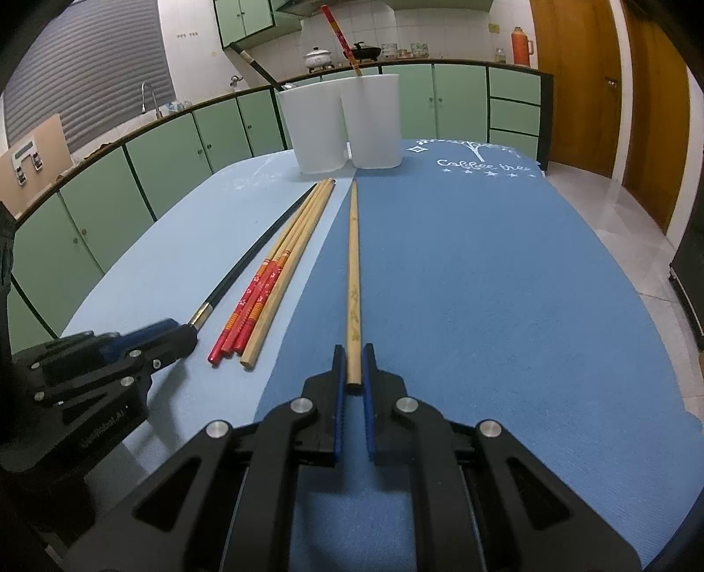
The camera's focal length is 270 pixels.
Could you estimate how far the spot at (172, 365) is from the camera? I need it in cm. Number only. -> 14
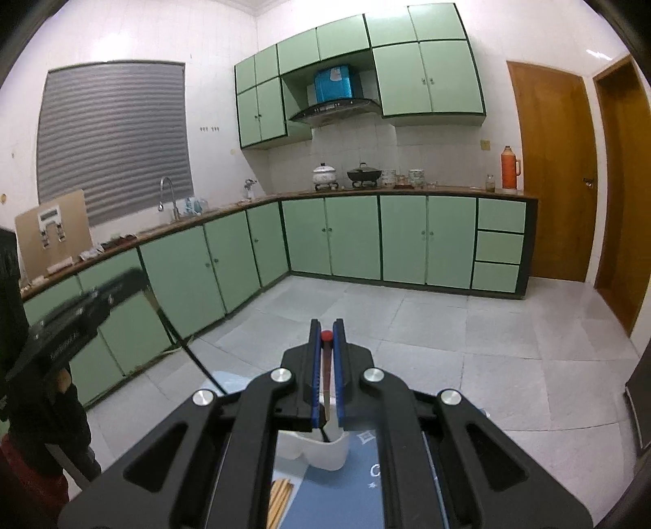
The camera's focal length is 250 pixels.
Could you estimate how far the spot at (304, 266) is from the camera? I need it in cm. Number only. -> 239
